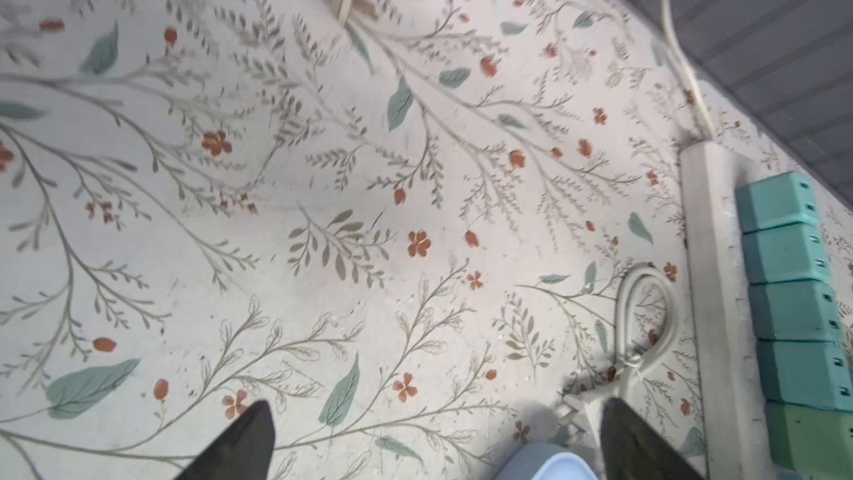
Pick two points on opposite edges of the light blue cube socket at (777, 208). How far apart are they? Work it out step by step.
Real size ≈ 4.0 cm
Edge pixels: (774, 176), (779, 226)
Size in pixels = √((779 − 774)² + (226 − 176)²) = 50 px
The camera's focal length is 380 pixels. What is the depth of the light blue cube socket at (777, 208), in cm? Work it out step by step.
Distance = focal length × real size ÷ size in pixels = 380 × 4.0 ÷ 50 = 30.4 cm
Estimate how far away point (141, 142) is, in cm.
19.8
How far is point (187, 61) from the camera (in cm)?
21.7
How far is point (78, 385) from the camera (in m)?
0.17
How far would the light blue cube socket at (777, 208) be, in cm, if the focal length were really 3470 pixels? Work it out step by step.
Distance = focal length × real size ÷ size in pixels = 3470 × 4.0 ÷ 50 = 277.6 cm
